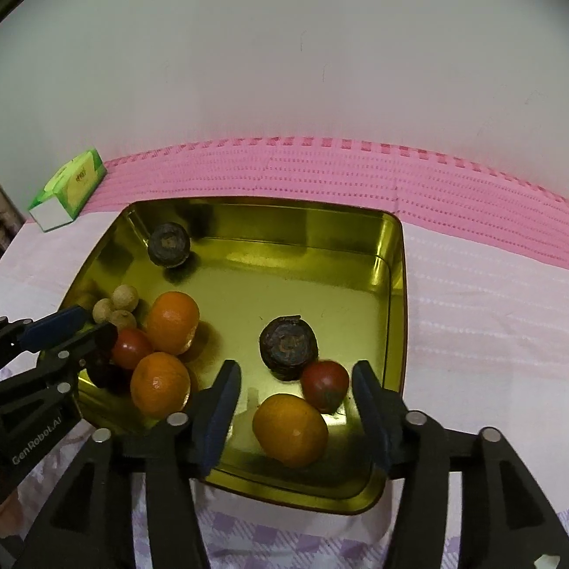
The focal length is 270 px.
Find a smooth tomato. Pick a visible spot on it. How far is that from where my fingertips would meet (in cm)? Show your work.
Where the fingertips would meet: pixel (298, 371), depth ≈ 12.9 cm
Smooth tomato: pixel (324, 385), depth ≈ 13.5 cm
Forward = object depth − fingertip depth = 13.5 − 12.9 = 0.6 cm
Right of the fingertips ≈ 1.4 cm
Down from the fingertips ≈ 1.0 cm
Straight-line distance = √(forward² + right² + down²) = √(0.6² + 1.4² + 1.0²) = 1.8 cm
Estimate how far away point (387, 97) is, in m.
0.251
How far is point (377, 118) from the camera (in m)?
0.279
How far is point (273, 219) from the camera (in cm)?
19.8
